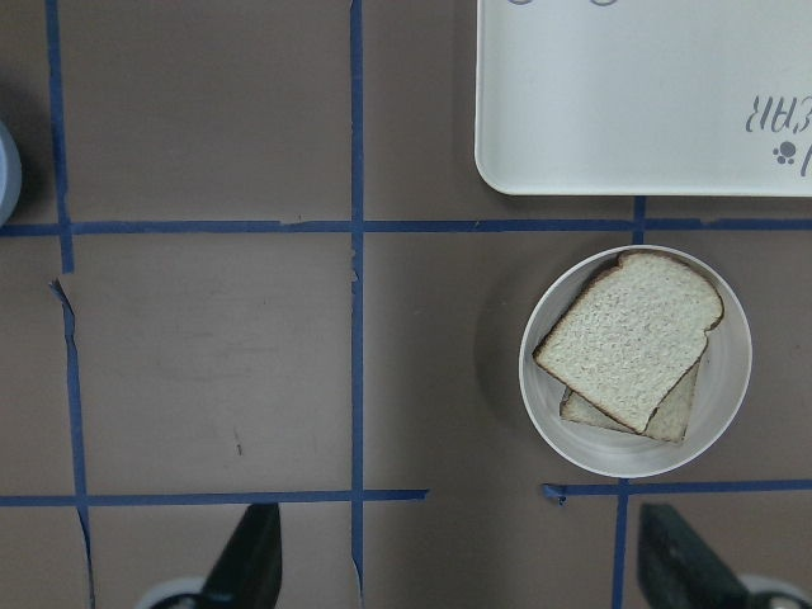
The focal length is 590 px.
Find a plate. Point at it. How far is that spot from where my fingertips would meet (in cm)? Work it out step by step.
Where the fingertips would meet: pixel (454, 517), depth ≈ 16.0 cm
Plate: pixel (602, 451), depth ≈ 50.6 cm
Forward = object depth - fingertip depth = 50.6 - 16.0 = 34.6 cm
Right of the fingertips ≈ 15.2 cm
Down from the fingertips ≈ 6.9 cm
Straight-line distance = sqrt(forward^2 + right^2 + down^2) = sqrt(34.6^2 + 15.2^2 + 6.9^2) = 38.4 cm
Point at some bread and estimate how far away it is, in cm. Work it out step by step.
Position in the image: (629, 335)
Opposite edges: (584, 397), (686, 265)
Span in pixels = sqrt((686 - 584)^2 + (397 - 265)^2) = 167 px
Physical span ≈ 13.5 cm
Depth = focal length * physical span / span in pixels = 590 * 13.5 / 167 = 47.7 cm
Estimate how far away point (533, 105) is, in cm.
47.5
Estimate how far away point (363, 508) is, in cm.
51.9
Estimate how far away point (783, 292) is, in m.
0.506
